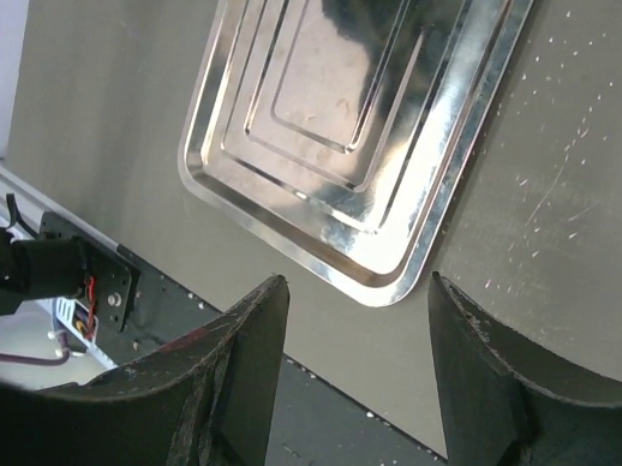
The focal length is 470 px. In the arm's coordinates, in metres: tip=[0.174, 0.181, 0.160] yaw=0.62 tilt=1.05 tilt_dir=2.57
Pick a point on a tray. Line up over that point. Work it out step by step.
Tray: pixel (352, 64)
Where the gripper would land: (499, 269)
Gap right in the picture ~ -0.101 m
Gap up in the picture ~ 0.141 m
Picture right, in the arm's axes = (cos(yaw), sin(yaw)) = (cos(0.62), sin(0.62)) = (0.814, 0.581)
Picture up, in the arm's axes = (-sin(yaw), cos(yaw)) = (-0.581, 0.814)
Move = gap right * picture right + gap up * picture up = -0.101 * (0.814, 0.581) + 0.141 * (-0.581, 0.814) = (-0.164, 0.056) m
Goal = tip + move = (0.174, 0.181) + (-0.164, 0.056) = (0.010, 0.237) m
Distance to move = sqrt((-0.164)**2 + 0.056**2) = 0.173 m
Lined up to begin with (within 0.02 m)? 0.173 >= 0.02, so no
